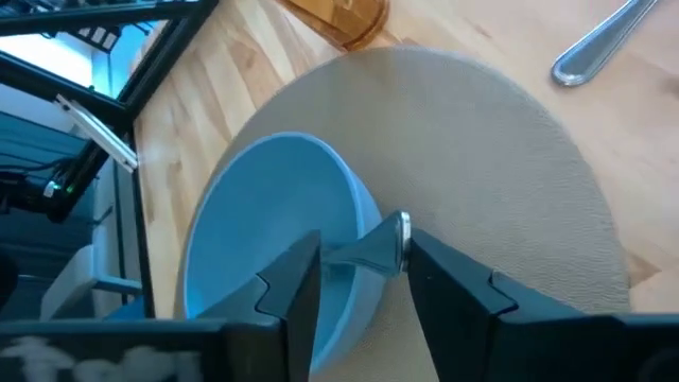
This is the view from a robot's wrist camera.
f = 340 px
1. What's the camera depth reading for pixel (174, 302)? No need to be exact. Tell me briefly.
Its depth is about 37 centimetres.
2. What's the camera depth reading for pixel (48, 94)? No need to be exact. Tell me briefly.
Its depth is about 51 centimetres.
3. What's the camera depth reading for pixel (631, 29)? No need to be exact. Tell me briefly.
Its depth is about 18 centimetres.
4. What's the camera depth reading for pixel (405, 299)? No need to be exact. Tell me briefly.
Its depth is about 21 centimetres.
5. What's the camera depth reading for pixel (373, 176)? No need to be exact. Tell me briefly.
Its depth is about 26 centimetres.
